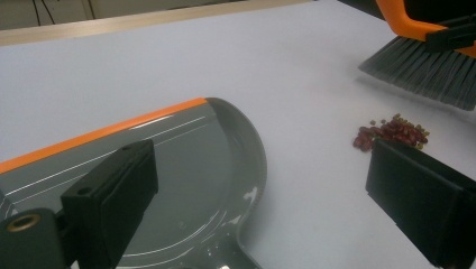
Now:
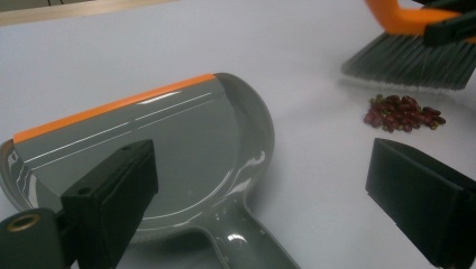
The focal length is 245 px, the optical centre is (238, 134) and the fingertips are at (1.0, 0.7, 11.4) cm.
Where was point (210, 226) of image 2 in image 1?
[200, 263]
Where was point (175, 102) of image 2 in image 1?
[168, 127]
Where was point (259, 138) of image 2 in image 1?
[252, 167]
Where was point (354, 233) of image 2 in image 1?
[347, 264]
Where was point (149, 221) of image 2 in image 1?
[133, 258]
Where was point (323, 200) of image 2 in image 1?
[316, 229]
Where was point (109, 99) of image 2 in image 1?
[100, 124]
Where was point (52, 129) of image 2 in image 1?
[38, 158]
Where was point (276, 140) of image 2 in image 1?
[268, 168]
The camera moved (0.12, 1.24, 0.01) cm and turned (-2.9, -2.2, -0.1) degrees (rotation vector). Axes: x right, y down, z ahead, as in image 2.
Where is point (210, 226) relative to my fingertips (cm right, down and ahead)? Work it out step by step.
Same point in image 1: (200, 263)
Lens distortion: small
Without the rotation = (200, 263) rotated by (2.9, 2.2, 0.1) degrees = (210, 247)
Shift in y = 247 - 226 = 21 px
Pixels from centre = 247 - 134 = 113 px
Depth = (focal length * move down - pixels from centre * move ahead) / shift = (245 * 1.24 - 113 * 0.01) / 21 = (303.8 - 1.13) / 21 = 302.67 / 21 = 14.4 cm
Right of the camera = (x - centre x) * depth / focal length = (210 - 238) * 14.4 / 245 = -1.6 cm
Down from the camera = (y - centre y) * depth / focal length = (226 - 134) * 14.4 / 245 = 5.4 cm
From the fingertips = (right, down, depth) - fingertips = (-1.6, 5.4, 14.4) - (1.0, 0.7, 11.4) = (-2.6, 4.7, 3.0) cm
Between the fingers? no
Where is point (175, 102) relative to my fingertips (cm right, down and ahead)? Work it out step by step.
Same point in image 1: (168, 127)
Lens distortion: small
Without the rotation = (168, 127) rotated by (2.9, 2.2, 0.1) degrees = (178, 115)
Shift in y = 115 - 102 = 13 px
Pixels from centre = 115 - 134 = -19 px
Depth = (focal length * move down - pixels from centre * move ahead) / shift = (245 * 1.24 - (-19) * 0.01) / 13 = (303.8 - (-0.19)) / 13 = 303.99 / 13 = 23.4 cm
Right of the camera = (x - centre x) * depth / focal length = (175 - 238) * 23.4 / 245 = -6.0 cm
Down from the camera = (y - centre y) * depth / focal length = (102 - 134) * 23.4 / 245 = -3.1 cm
From the fingertips = (right, down, depth) - fingertips = (-6.0, -3.1, 23.4) - (1.0, 0.7, 11.4) = (-7.0, -3.8, 12.0) cm
Between the fingers? no
